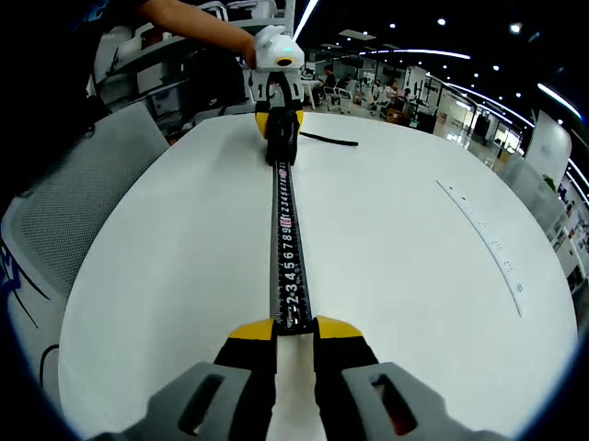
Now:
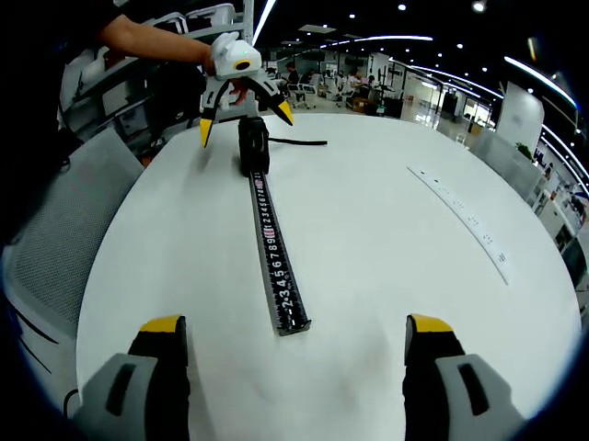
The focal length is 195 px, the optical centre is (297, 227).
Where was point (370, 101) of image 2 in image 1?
[404, 114]
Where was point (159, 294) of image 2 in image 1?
[160, 268]
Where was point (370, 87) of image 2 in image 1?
[405, 100]
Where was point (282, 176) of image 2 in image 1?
[308, 171]
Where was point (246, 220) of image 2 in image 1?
[264, 207]
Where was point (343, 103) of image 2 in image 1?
[377, 112]
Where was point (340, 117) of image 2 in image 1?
[374, 123]
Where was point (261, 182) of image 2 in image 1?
[285, 172]
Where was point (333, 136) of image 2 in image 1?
[365, 140]
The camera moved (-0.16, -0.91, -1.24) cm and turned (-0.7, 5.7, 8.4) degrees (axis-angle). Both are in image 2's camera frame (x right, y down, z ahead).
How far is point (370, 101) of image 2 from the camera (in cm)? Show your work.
Same point in image 1: (404, 114)
Lens distortion: too large to triangulate
Estimated depth ≈ 374.5 cm
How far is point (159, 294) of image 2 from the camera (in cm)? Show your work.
Same point in image 1: (160, 268)
Lens distortion: too large to triangulate
Estimated depth ≈ 15.3 cm
